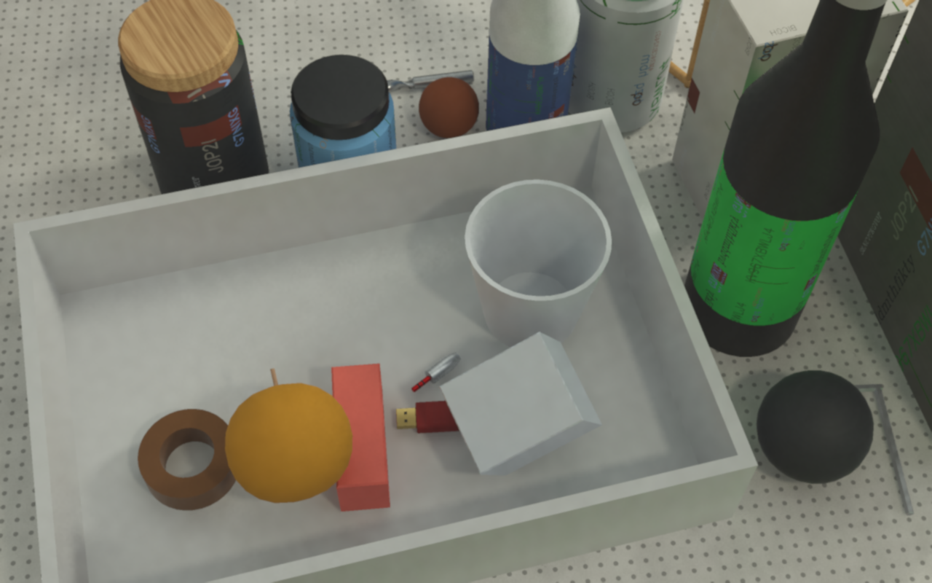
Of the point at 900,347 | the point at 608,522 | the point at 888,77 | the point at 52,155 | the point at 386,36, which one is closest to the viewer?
the point at 608,522

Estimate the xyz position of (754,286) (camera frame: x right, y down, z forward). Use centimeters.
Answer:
(16.9, -0.3, 73.0)

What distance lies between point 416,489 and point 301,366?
0.111 m

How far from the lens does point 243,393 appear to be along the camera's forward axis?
77.9 cm

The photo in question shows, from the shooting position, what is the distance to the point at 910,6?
3.169 feet

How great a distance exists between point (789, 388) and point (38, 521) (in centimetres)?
42.1

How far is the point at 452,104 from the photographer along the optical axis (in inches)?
33.79

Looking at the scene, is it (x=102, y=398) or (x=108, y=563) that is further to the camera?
(x=102, y=398)

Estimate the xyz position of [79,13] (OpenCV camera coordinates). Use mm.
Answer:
(-295, -212, 954)

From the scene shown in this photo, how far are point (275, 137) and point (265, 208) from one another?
112 millimetres

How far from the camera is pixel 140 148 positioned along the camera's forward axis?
88.5 centimetres

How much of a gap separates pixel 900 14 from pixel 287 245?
40.8 cm

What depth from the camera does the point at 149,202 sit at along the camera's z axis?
0.768 meters

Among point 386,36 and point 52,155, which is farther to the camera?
point 386,36

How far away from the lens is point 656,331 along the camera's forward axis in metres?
0.785

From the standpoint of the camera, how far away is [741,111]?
0.659 metres

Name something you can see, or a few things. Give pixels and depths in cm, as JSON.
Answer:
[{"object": "block", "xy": [367, 437], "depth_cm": 72.3}, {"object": "box", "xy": [520, 405], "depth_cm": 70.0}]

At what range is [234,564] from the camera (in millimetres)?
720
